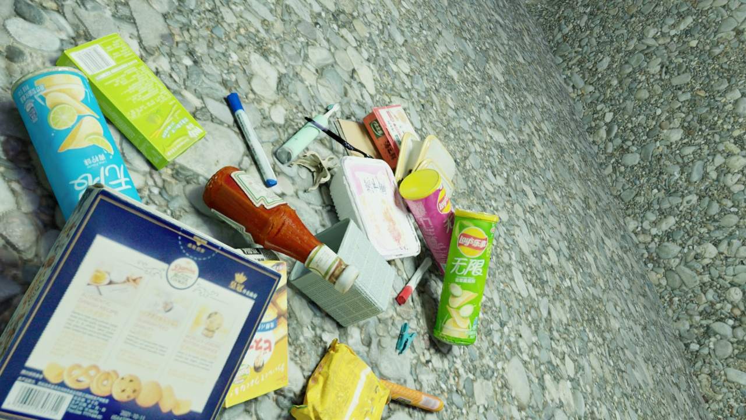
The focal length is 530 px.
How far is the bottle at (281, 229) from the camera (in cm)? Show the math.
Edge pixels: (210, 177), (353, 284)
Real size parallel to the image plane: about 21.1 cm
Size in the image = sqrt((353 - 210)^2 + (284 - 177)^2) = 179 px
Distance = focal length * real size / size in the image = 530 * 21.1 / 179 = 62.5 cm
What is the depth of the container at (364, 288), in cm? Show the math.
Edge pixels: (315, 237), (390, 300)
Real size parallel to the image plane: about 13.2 cm
Size in the image = sqrt((390 - 315)^2 + (300 - 237)^2) = 98 px
Distance = focal length * real size / size in the image = 530 * 13.2 / 98 = 71.4 cm
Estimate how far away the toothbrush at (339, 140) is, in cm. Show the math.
Edge pixels: (304, 116), (371, 158)
Real size parallel to the image plane: about 13.2 cm
Size in the image = sqrt((371 - 304)^2 + (158 - 116)^2) = 79 px
Distance = focal length * real size / size in the image = 530 * 13.2 / 79 = 88.6 cm
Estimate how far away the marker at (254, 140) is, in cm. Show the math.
Edge pixels: (230, 93), (273, 186)
Real size parallel to the image plane: about 14.4 cm
Size in the image = sqrt((273 - 230)^2 + (186 - 93)^2) = 102 px
Distance = focal length * real size / size in the image = 530 * 14.4 / 102 = 74.8 cm
